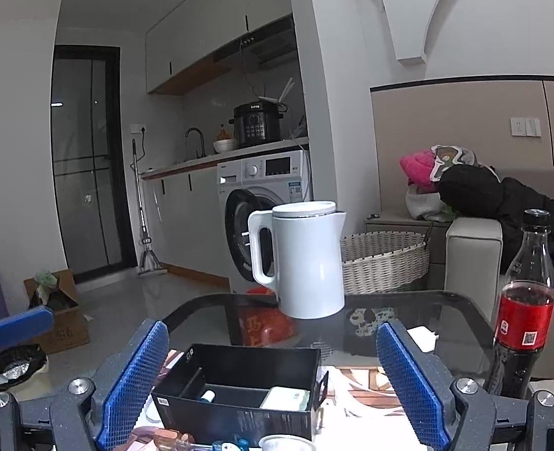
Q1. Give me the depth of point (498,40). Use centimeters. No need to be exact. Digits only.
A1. 112

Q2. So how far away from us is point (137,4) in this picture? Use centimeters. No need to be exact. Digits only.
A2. 195

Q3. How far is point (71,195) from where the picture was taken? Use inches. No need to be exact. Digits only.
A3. 85

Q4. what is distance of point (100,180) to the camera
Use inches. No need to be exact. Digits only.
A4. 92

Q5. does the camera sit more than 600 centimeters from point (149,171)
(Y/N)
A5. N

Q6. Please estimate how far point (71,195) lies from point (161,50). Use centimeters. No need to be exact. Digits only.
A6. 151

